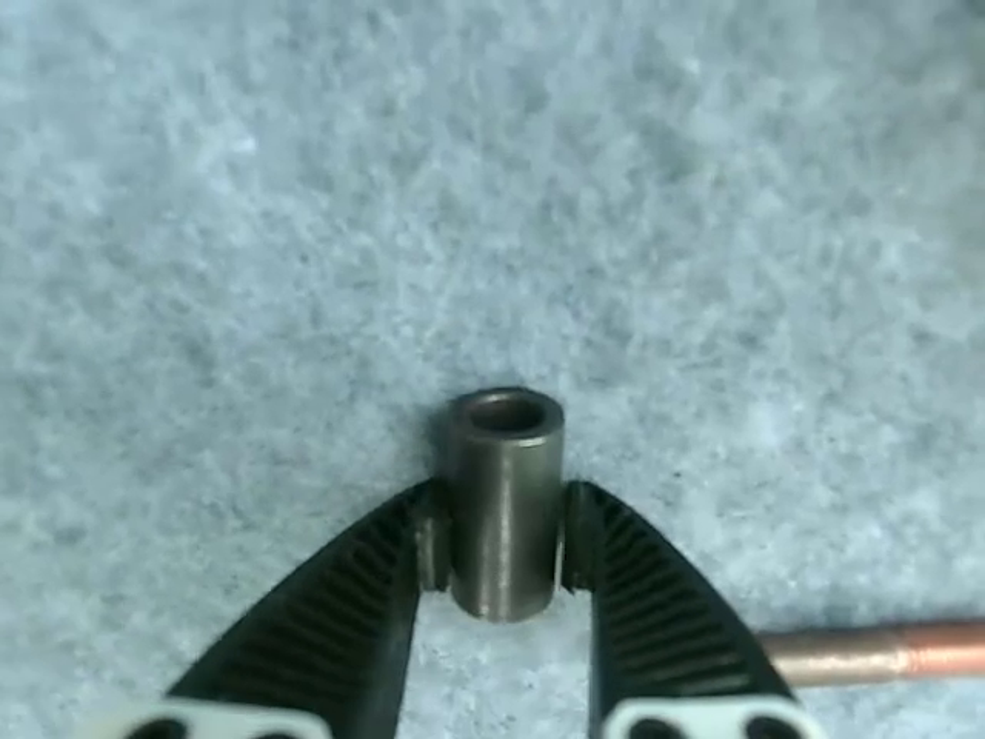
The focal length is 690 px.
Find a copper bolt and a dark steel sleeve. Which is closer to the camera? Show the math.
Copper bolt: at (931, 650), depth ≈ 12.5 cm
Dark steel sleeve: at (500, 499), depth ≈ 10.1 cm
Compare the depths: 10.1 < 12.5
Closer: dark steel sleeve
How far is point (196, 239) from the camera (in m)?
0.099
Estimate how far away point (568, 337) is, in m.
0.104
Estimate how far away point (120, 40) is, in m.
0.087
